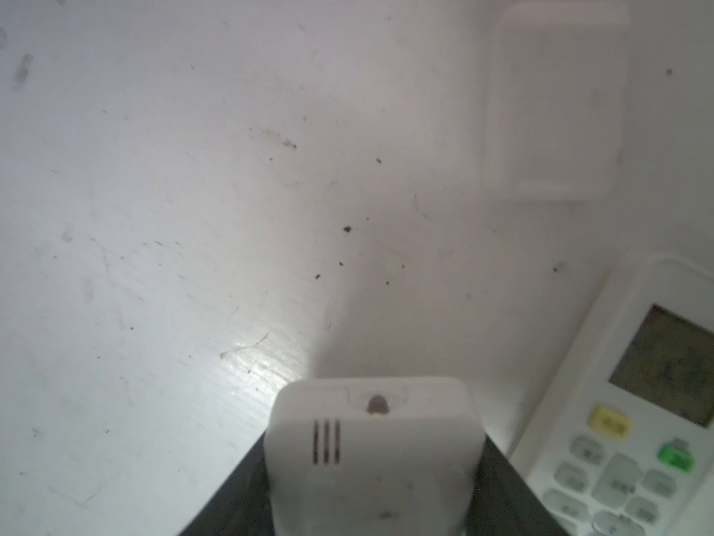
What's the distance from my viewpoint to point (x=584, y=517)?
About 10.0 centimeters.

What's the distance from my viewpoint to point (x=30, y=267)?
About 11.1 centimeters.

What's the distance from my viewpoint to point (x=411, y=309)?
About 10.6 centimeters.

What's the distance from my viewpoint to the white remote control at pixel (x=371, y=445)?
About 7.0 centimeters.

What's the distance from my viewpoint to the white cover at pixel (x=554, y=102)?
About 8.4 centimeters.

